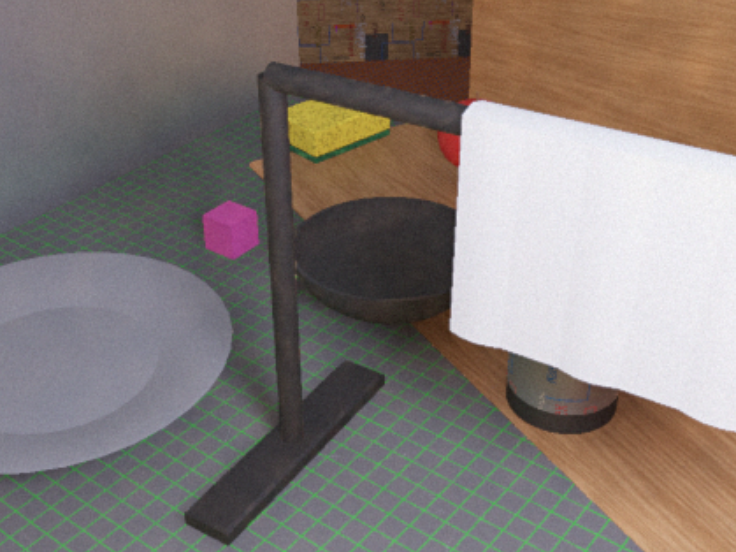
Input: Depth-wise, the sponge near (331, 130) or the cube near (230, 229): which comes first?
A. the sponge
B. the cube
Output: B
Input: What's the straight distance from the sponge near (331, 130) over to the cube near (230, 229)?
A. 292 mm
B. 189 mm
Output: B
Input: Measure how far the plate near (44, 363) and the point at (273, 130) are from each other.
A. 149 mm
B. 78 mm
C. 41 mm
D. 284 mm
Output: D
